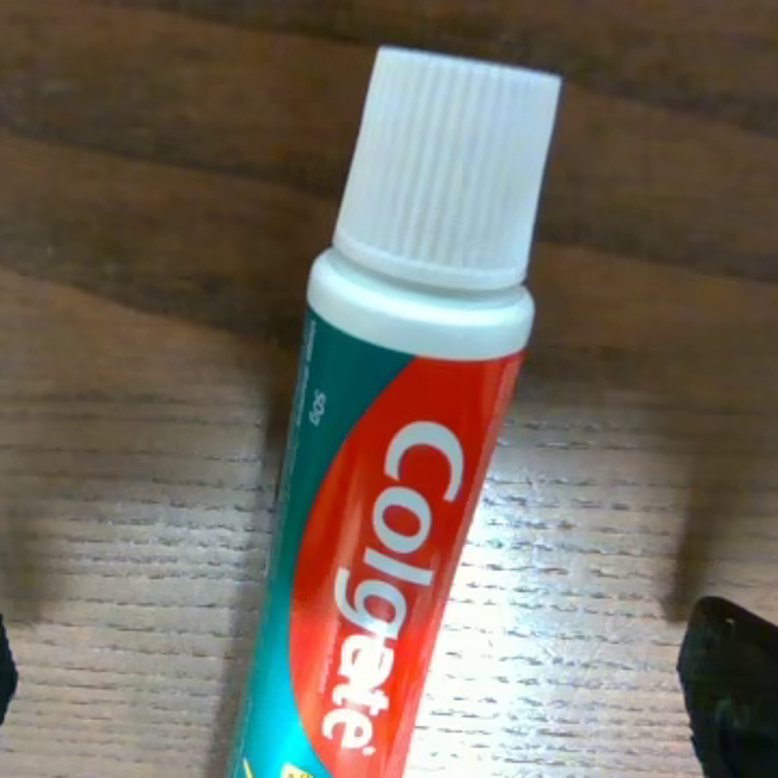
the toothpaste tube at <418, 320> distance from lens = 6.1 cm
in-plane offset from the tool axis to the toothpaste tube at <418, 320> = 0.9 cm to the right, 5.1 cm up
